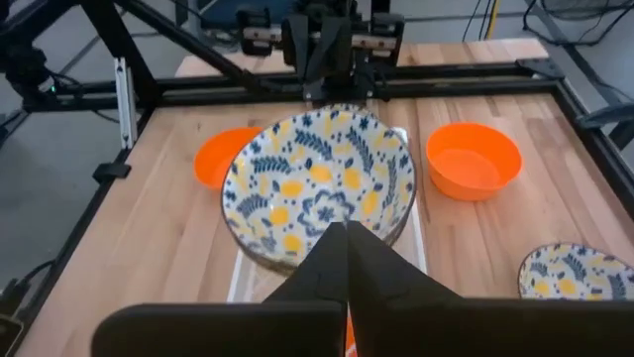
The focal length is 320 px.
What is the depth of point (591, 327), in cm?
3.5
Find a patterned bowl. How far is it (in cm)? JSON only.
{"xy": [322, 172], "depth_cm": 24.6}
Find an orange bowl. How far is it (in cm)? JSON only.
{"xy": [474, 158], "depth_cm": 46.7}
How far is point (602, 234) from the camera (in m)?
0.382
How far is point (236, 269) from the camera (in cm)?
39.7
